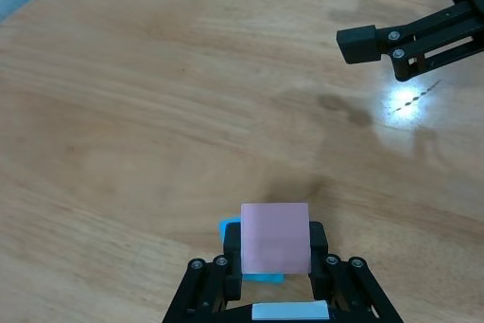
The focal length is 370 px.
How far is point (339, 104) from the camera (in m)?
0.29
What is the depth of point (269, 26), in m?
0.33
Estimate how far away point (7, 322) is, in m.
0.25
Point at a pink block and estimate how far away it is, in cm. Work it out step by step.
Position in the image: (275, 229)
Endpoints: (276, 204), (276, 273)
Size in pixels = 273 - 204 = 69 px
True size ≈ 2.9 cm
Depth = focal length × true size / size in pixels = 370 × 2.9 / 69 = 15.6 cm
